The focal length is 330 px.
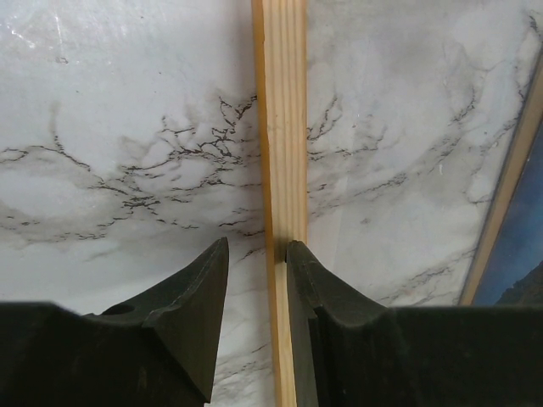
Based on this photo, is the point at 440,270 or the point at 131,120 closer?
the point at 131,120

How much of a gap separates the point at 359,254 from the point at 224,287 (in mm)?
94

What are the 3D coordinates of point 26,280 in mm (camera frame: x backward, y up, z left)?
(-146, -32, 110)

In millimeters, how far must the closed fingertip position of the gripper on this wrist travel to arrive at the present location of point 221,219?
25

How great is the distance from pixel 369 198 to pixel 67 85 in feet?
0.479

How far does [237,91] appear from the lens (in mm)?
139

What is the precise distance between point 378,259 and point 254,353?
94 mm

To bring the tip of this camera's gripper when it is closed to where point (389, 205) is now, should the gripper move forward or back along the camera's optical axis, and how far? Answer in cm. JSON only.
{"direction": "forward", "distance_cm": 3.5}

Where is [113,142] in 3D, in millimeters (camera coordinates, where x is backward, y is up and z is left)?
(-134, 27, 65)

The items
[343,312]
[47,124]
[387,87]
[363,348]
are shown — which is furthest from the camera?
[387,87]

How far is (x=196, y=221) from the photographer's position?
0.516 ft

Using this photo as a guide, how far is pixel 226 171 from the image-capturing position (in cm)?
15.1

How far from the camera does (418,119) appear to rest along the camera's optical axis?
16.8 centimetres

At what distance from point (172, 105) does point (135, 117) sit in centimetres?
1.6

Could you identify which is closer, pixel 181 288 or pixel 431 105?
pixel 181 288

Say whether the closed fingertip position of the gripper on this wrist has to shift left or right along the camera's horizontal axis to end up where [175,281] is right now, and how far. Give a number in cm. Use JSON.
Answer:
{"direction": "left", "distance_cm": 2.2}

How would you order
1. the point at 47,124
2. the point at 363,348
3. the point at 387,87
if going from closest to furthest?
1. the point at 363,348
2. the point at 47,124
3. the point at 387,87

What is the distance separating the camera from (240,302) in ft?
0.600

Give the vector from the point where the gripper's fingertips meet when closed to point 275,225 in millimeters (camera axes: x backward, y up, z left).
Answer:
(-12, 10, -7)

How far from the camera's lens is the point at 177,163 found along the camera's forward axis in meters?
0.144

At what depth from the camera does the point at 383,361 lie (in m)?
0.033

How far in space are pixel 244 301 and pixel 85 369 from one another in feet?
0.485

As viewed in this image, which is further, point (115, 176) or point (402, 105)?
point (402, 105)

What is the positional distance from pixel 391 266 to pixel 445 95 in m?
0.101

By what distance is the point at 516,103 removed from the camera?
0.179 m

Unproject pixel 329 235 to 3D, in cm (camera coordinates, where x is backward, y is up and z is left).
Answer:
(-18.1, -1.5, -3.0)

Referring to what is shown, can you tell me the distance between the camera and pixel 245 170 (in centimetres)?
15.4
